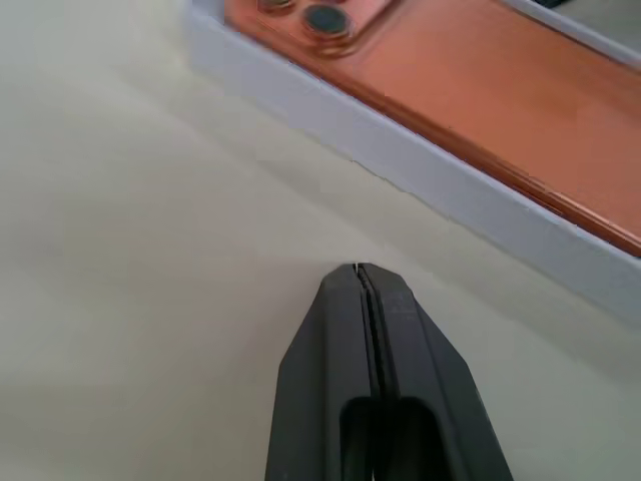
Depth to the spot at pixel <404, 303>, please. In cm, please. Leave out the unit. 7.4
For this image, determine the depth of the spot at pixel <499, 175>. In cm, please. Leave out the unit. 10.2
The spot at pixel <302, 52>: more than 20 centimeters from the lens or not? No.
